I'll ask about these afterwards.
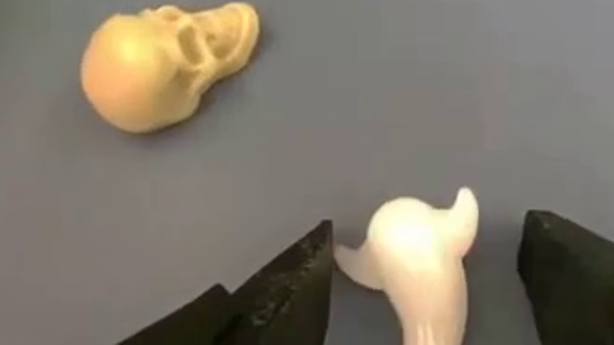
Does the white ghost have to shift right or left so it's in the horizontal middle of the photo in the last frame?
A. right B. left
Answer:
B
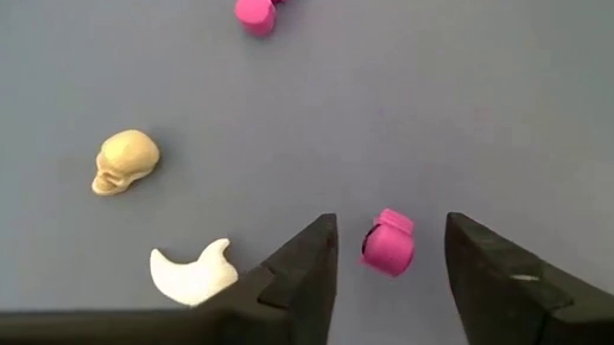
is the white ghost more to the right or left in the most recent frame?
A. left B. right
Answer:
A
